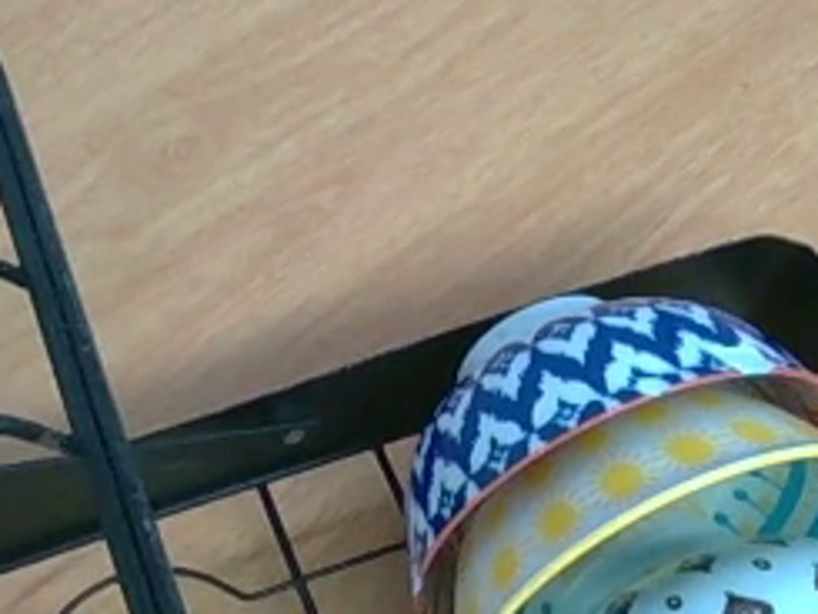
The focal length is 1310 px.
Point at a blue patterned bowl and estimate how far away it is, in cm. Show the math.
Position in the image: (579, 368)
Edge pixels: (409, 501), (758, 334)
Apparent size = √((758 − 409)² + (501 − 334)²) = 387 px
Physical size ≈ 9.1 cm
Depth = focal length × physical size ÷ apparent size = 1310 × 9.1 ÷ 387 = 30.8 cm
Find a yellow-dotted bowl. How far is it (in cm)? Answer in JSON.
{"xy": [702, 468], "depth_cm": 27.4}
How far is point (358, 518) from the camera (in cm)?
39.2
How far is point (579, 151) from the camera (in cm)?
46.4
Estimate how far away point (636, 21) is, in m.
0.49
